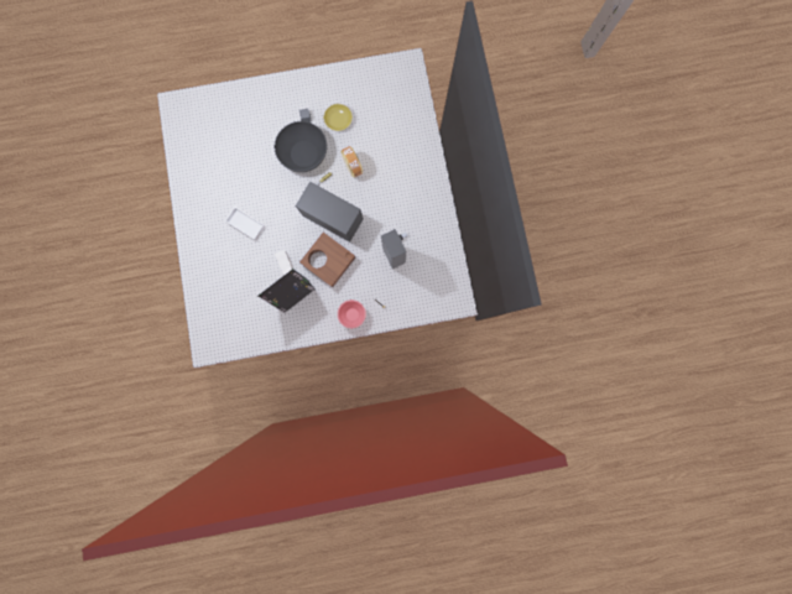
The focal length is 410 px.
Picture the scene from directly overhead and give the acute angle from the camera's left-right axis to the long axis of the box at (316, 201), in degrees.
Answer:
29°
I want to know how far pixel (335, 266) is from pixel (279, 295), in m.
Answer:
0.178 metres
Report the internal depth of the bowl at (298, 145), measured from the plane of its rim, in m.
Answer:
0.048 metres
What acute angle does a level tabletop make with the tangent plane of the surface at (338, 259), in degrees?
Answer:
1°
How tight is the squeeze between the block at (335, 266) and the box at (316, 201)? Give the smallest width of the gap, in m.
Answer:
0.013 metres
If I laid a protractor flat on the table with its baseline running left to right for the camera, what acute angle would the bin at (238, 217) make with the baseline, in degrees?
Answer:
32°
